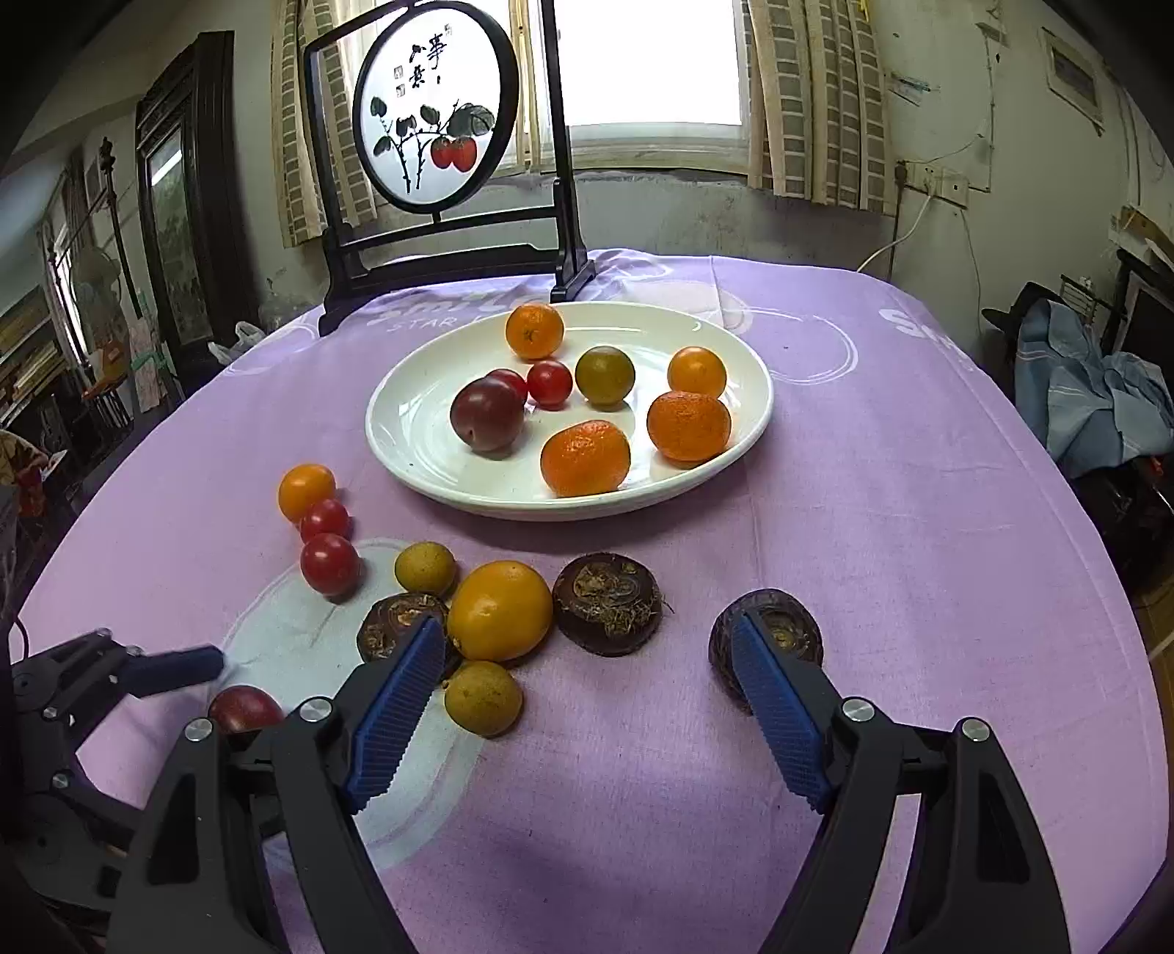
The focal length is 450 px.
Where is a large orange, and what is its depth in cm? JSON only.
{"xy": [585, 459], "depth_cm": 20.2}
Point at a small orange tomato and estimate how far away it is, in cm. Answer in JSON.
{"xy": [307, 485], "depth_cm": 21.9}
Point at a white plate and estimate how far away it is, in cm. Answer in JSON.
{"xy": [409, 435], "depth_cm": 26.9}
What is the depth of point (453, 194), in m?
0.42
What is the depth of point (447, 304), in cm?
49.2
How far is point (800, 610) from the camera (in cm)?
15.2
